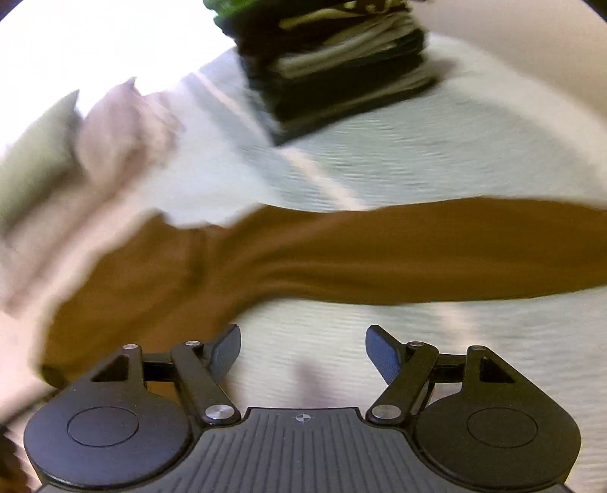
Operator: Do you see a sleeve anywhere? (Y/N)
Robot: Y
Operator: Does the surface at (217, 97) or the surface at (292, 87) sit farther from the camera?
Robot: The surface at (217, 97)
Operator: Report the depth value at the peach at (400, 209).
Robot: Not found
